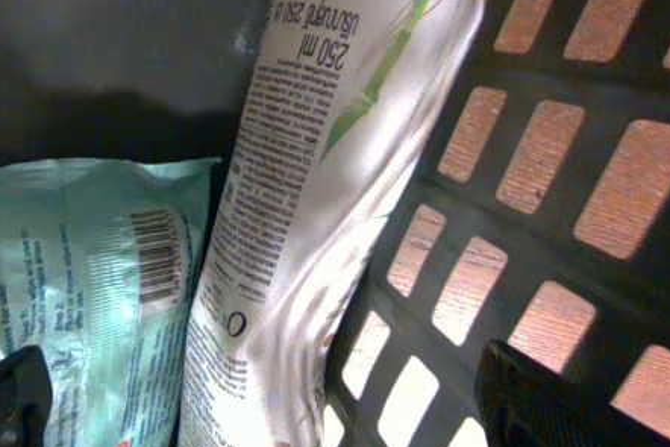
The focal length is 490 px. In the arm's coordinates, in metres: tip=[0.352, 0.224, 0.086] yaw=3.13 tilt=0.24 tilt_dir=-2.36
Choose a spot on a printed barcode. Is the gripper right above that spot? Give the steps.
Printed barcode: pixel (155, 226)
Going straight down, the gripper lands at: (245, 303)
Error right in the picture ≈ -0.022 m
Error up in the picture ≈ 0.014 m
Picture right, in the arm's axes = (cos(yaw), sin(yaw)) = (cos(3.13), sin(3.13)) = (-1.000, 0.012)
Picture up, in the arm's axes = (-sin(yaw), cos(yaw)) = (-0.012, -1.000)
Move = error right × picture right + error up × picture up = -0.022 × (-1.000, 0.012) + 0.014 × (-0.012, -1.000) = (0.022, -0.014) m
Target = tip + move = (0.352, 0.224) + (0.022, -0.014) = (0.374, 0.210) m
Distance to move = √(0.022² + (-0.014)²) = 0.026 m
Lined up (within 0.02 m)? 0.026 ≥ 0.02, so no
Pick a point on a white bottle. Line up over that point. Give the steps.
White bottle: pixel (375, 14)
Going straight down, the gripper lands at: (245, 303)
Error right in the picture ≈ 0.026 m
Error up in the picture ≈ 0.066 m
Picture right, in the arm's axes = (cos(yaw), sin(yaw)) = (cos(3.13), sin(3.13)) = (-1.000, 0.012)
Picture up, in the arm's axes = (-sin(yaw), cos(yaw)) = (-0.012, -1.000)
Move = error right × picture right + error up × picture up = 0.026 × (-1.000, 0.012) + 0.066 × (-0.012, -1.000) = (-0.027, -0.066) m
Target = tip + move = (0.352, 0.224) + (-0.027, -0.066) = (0.325, 0.158) m
Distance to move = √((-0.027)² + (-0.066)²) = 0.071 m
Lined up before moving (within 0.02 m)? 0.071 ≥ 0.02, so no
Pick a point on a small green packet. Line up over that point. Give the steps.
Small green packet: pixel (55, 243)
Going straight down, the gripper lands at: (245, 303)
Error right in the picture ≈ -0.045 m
Error up in the picture ≈ 0.014 m
Picture right, in the arm's axes = (cos(yaw), sin(yaw)) = (cos(3.13), sin(3.13)) = (-1.000, 0.012)
Picture up, in the arm's axes = (-sin(yaw), cos(yaw)) = (-0.012, -1.000)
Move = error right × picture right + error up × picture up = -0.045 × (-1.000, 0.012) + 0.014 × (-0.012, -1.000) = (0.045, -0.015) m
Target = tip + move = (0.352, 0.224) + (0.045, -0.015) = (0.397, 0.209) m
Distance to move = √(0.045² + (-0.015)²) = 0.047 m
Lined up before moving (within 0.02 m)? 0.047 ≥ 0.02, so no
